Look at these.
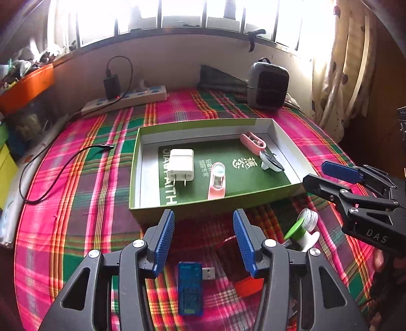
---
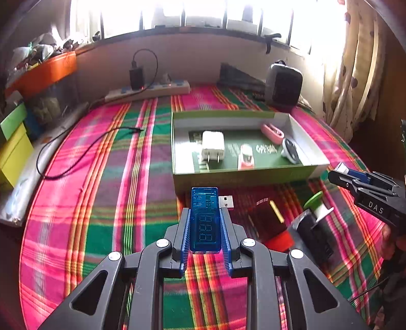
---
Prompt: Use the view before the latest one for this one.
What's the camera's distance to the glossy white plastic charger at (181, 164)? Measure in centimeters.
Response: 19.7 cm.

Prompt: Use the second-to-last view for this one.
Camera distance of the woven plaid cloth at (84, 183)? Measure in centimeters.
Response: 19.2 cm.

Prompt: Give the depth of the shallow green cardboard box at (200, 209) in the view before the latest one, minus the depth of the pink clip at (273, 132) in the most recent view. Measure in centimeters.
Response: -11.1 cm.

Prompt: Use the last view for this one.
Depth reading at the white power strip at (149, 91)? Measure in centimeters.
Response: 40.2 cm.

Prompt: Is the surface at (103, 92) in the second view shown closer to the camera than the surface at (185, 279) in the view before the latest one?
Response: No.

